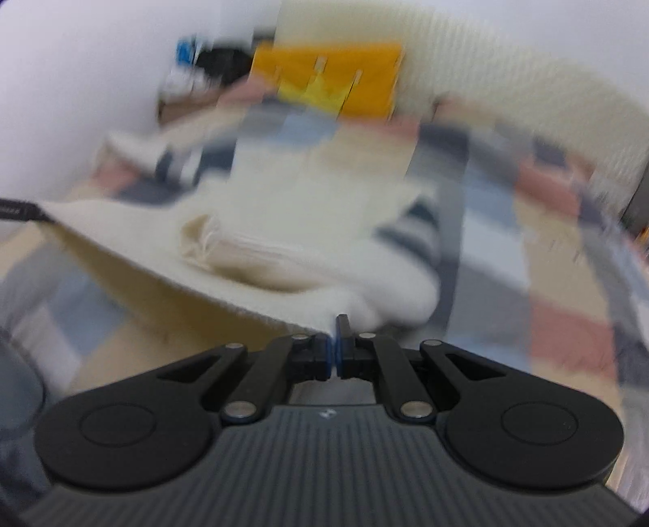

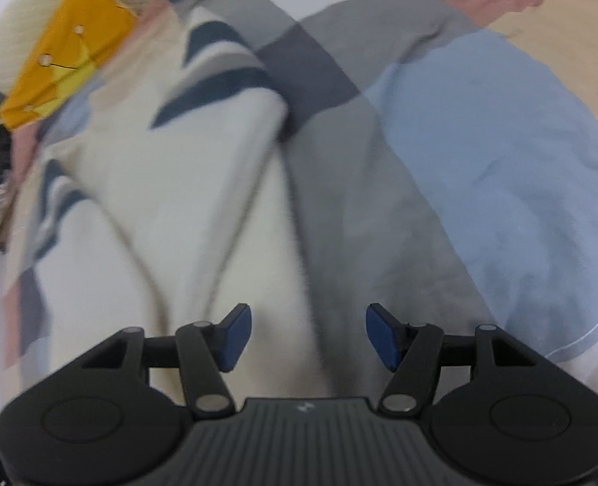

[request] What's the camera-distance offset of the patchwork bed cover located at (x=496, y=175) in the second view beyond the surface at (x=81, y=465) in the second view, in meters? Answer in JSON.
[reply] {"answer_m": 0.14}
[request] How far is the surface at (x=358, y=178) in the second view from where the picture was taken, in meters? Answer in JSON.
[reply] {"answer_m": 0.22}
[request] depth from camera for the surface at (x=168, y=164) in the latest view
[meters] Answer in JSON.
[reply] {"answer_m": 0.26}
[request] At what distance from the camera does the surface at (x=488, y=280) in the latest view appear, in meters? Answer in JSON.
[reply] {"answer_m": 0.16}
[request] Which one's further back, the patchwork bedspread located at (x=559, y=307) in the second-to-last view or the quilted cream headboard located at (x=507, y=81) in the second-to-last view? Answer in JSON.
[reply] {"answer": "quilted cream headboard"}
